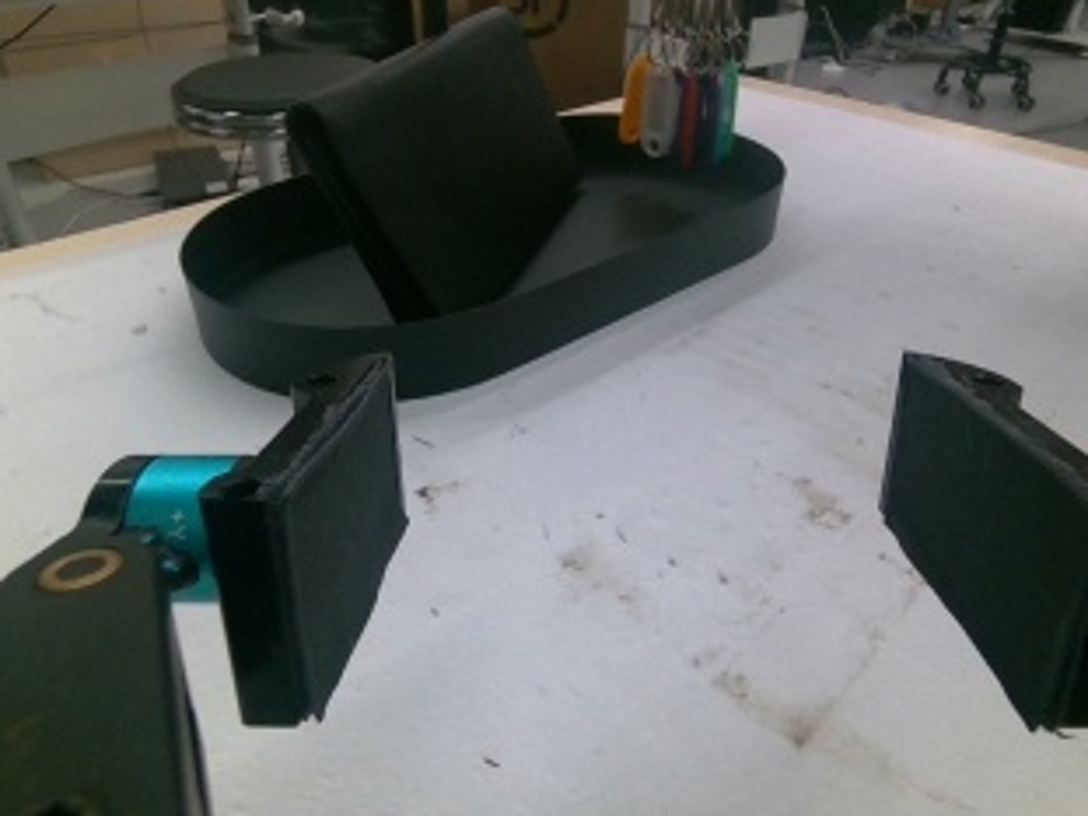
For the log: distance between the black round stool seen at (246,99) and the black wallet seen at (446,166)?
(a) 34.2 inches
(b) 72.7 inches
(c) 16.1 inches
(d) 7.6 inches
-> (a) 34.2 inches
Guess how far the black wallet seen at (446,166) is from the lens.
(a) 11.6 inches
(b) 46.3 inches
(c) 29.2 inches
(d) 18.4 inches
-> (a) 11.6 inches
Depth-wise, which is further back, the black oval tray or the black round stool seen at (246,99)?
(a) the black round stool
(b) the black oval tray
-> (a) the black round stool
